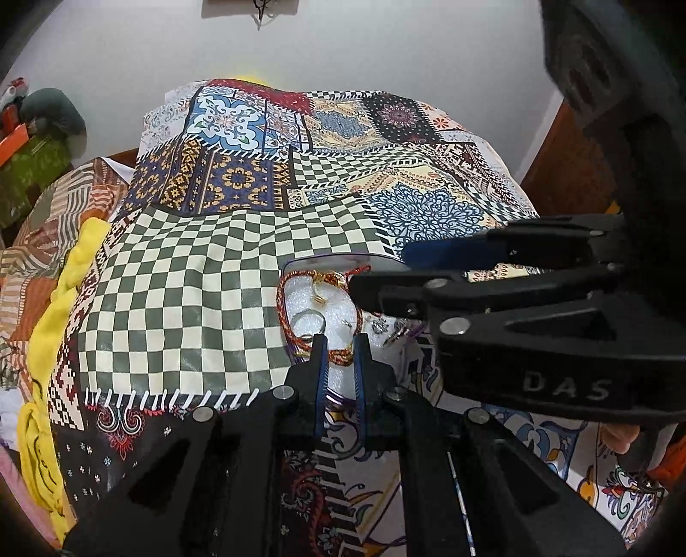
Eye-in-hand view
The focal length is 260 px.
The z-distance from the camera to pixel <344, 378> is fourteen centimetres.
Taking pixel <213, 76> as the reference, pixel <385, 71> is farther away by nineteen centimetres.
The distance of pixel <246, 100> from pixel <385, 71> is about one hundred four centimetres.
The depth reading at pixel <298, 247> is twenty-one centimetres.
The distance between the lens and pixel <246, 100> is thirty-seven centimetres.
